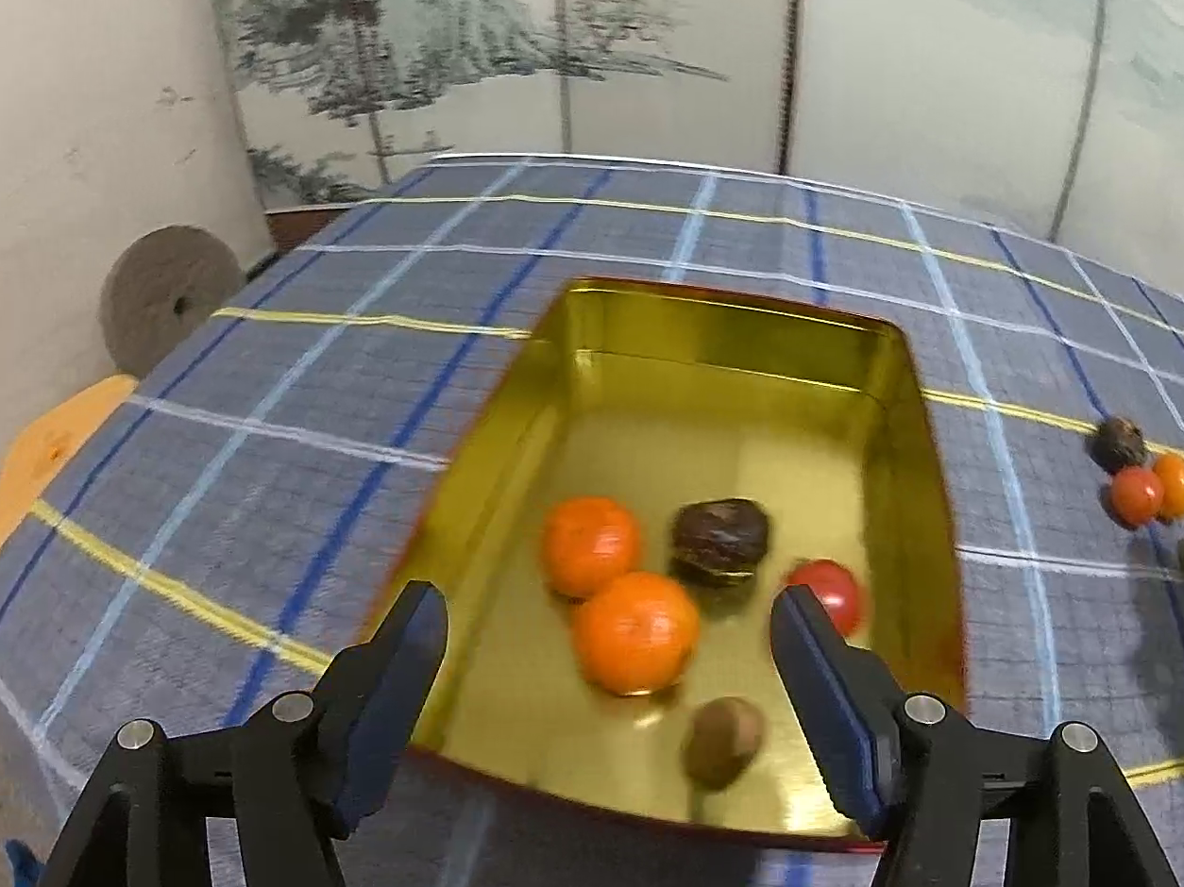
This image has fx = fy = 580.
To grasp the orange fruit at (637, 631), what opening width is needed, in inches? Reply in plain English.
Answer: Measured across, the orange fruit at (637, 631) comes to 1.6 in.
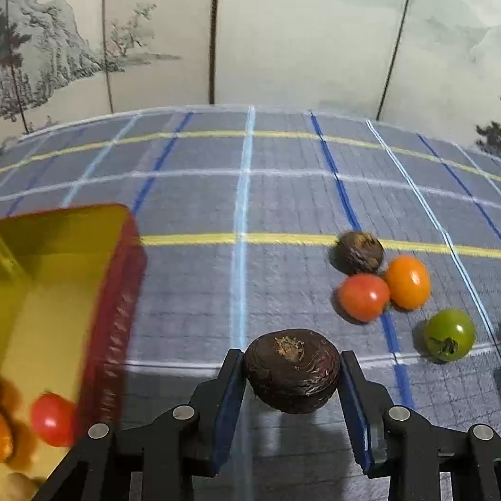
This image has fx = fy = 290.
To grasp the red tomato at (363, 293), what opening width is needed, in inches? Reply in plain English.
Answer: Measured across, the red tomato at (363, 293) comes to 1.2 in.
